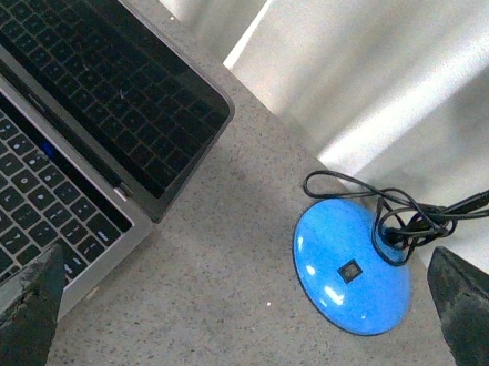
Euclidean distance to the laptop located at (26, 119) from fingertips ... 0.321 m
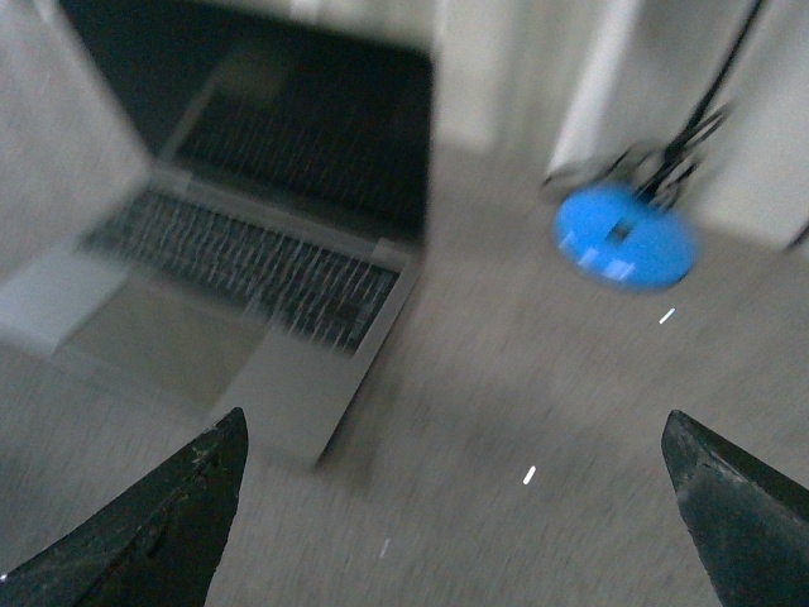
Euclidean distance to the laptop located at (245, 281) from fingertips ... 0.355 m
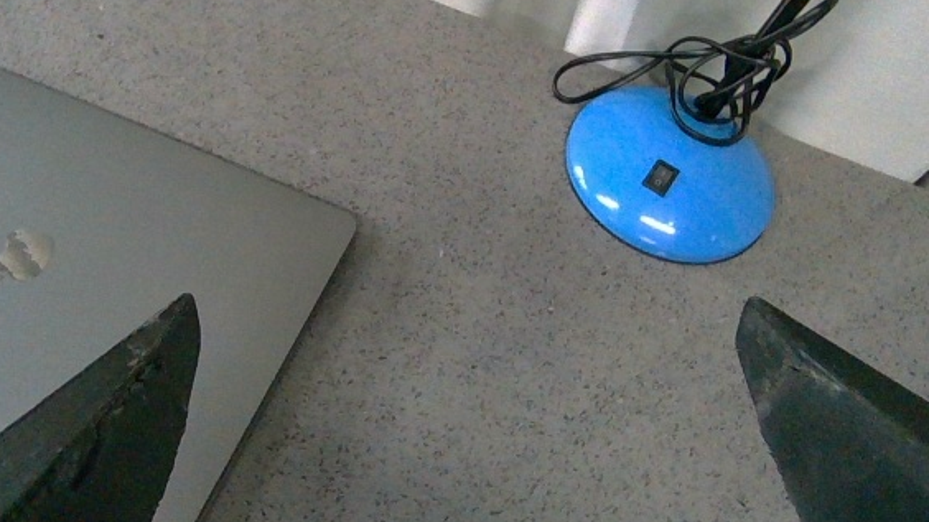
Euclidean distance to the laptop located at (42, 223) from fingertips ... 0.339 m
